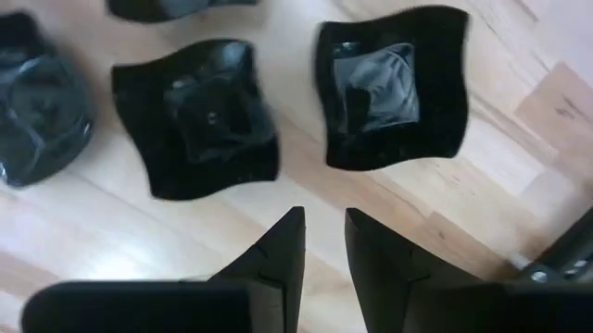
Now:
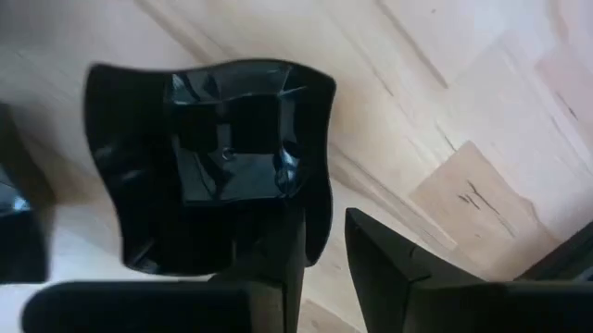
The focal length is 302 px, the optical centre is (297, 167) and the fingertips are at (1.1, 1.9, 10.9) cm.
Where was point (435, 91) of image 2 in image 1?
[528, 24]
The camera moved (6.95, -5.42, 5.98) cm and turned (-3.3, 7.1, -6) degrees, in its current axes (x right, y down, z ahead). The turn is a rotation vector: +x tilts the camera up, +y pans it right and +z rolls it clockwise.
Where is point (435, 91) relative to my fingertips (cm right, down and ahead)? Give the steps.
In image 1: (528, 24)
Lens distortion: small
Without the rotation = (528, 24) rotated by (3.3, -7.1, 6) degrees = (492, 37)
Disparity in x = 492 - 435 = 57 px
Pixels from centre = 492 - 297 = 195 px
Depth = (focal length × move right - pixels from centre × move ahead) / disparity = (302 × 6.95 - 195 × 5.98) / 57 = (2098.9 - 1166.1) / 57 = 932.8 / 57 = 16.4 cm
Right of the camera ≈ 7.6 cm
Down from the camera ≈ -4.2 cm
Offset = (right, down, depth) - fingertips = (7.6, -4.2, 16.4) - (1.1, 1.9, 10.9) = (6.5, -6.1, 5.5) cm
If I closed now, would that point be between the fingertips? no
